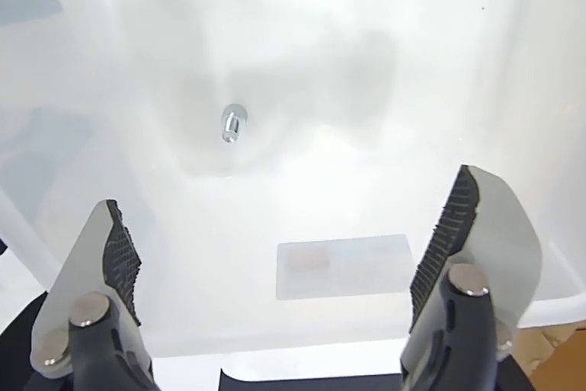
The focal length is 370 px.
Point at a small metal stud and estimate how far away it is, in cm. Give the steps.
Pixel: (233, 121)
Opposite edges: (234, 104), (234, 142)
Apparent size = 142 - 104 = 38 px
Physical size ≈ 1.9 cm
Distance from the camera = focal length * physical size / apparent size = 370 * 1.9 / 38 = 18.5 cm
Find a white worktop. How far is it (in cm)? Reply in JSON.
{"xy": [440, 27], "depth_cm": 16.0}
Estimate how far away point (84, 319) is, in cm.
7.9
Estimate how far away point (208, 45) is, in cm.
16.4
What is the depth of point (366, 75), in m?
0.174
